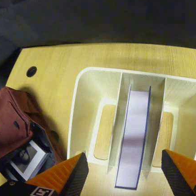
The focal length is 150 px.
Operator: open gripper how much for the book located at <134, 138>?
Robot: About 29 millimetres across.
